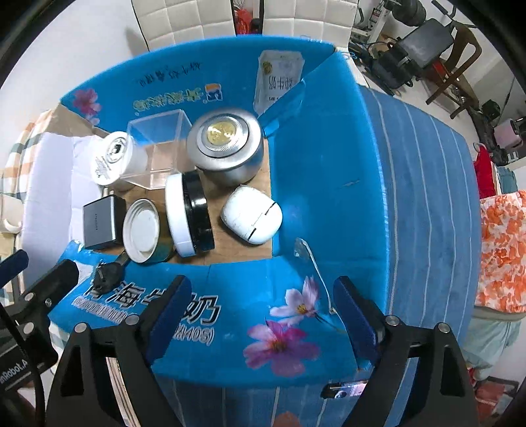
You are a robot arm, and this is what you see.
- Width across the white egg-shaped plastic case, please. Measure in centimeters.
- Approx. 5.4 centimetres.
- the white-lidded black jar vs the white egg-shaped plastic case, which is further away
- The white egg-shaped plastic case.
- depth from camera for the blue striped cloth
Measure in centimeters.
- Approx. 21.5 centimetres.
